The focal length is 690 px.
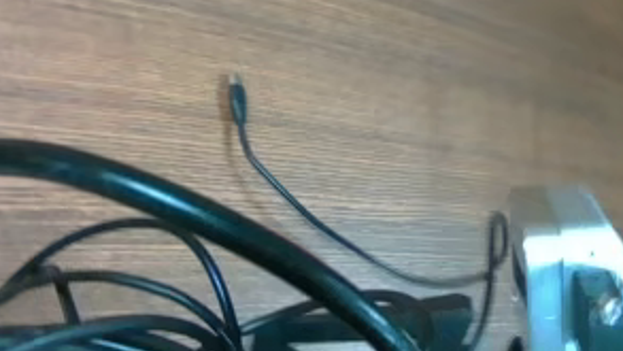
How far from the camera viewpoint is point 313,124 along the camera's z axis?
1.375ft

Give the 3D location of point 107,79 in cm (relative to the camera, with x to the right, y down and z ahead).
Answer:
(-9.8, -4.7, 36.3)

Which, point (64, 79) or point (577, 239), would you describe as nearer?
point (577, 239)

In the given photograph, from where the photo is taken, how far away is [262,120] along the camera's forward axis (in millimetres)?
402

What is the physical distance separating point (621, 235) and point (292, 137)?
1.039 ft

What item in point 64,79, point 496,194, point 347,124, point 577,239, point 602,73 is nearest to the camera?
point 577,239

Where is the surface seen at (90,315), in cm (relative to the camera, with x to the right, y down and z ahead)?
(-9.7, 6.3, 33.6)

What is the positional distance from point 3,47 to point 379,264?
22.5 centimetres

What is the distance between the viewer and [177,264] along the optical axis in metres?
0.360

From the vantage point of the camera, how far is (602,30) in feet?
1.979

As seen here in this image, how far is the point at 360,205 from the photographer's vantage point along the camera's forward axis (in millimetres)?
423

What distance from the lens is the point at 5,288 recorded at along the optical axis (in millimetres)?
315

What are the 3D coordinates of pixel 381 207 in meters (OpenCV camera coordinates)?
(0.045, 0.020, 0.430)

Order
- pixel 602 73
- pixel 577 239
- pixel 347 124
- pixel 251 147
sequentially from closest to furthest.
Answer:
pixel 577 239, pixel 251 147, pixel 347 124, pixel 602 73

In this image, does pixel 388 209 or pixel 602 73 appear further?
pixel 602 73

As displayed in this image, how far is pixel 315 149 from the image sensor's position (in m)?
0.416

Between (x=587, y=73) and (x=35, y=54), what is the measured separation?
43.5cm

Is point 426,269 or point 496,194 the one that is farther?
point 496,194

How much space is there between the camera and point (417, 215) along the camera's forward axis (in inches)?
17.47

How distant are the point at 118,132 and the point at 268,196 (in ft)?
0.277

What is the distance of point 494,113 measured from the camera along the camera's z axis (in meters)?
0.502

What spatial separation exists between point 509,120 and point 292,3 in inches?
7.48

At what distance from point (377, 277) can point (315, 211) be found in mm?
56
